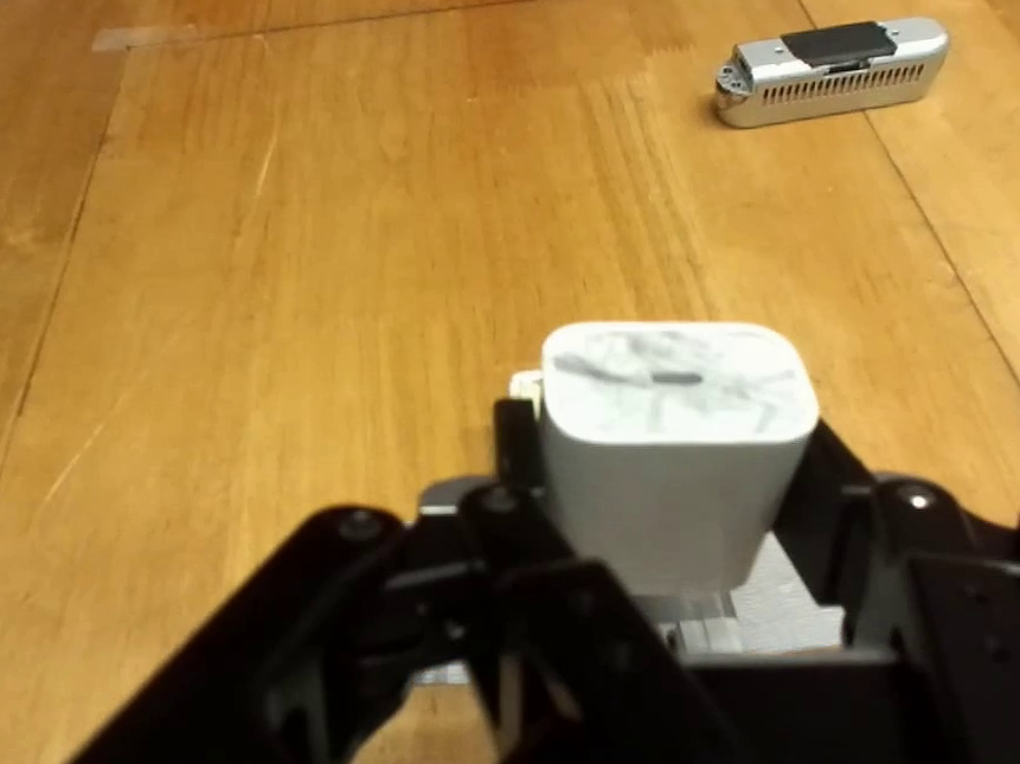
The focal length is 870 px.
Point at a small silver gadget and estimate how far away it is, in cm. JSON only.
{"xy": [859, 65], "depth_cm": 32.7}
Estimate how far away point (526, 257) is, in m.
0.306
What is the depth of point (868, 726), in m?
0.090
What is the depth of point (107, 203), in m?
0.337
